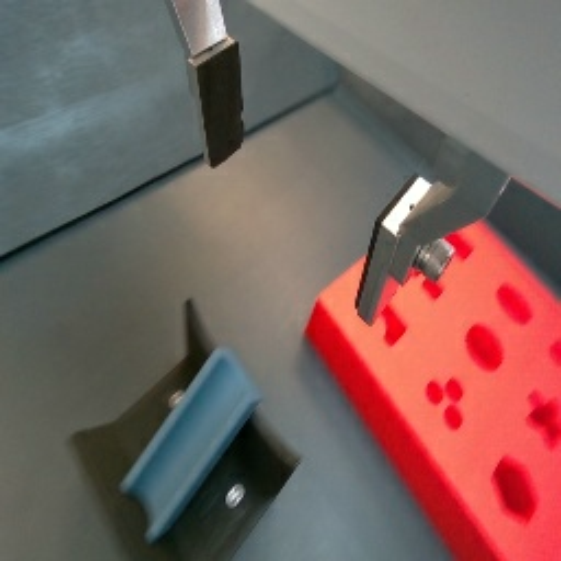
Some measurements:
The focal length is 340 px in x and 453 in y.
Of the point at (209, 290) and the point at (522, 239), the camera is farther from the point at (522, 239).
The depth of the point at (128, 388) is 29.4 centimetres.
Along the camera's viewing axis, the point at (395, 340) is 33.2 centimetres out.
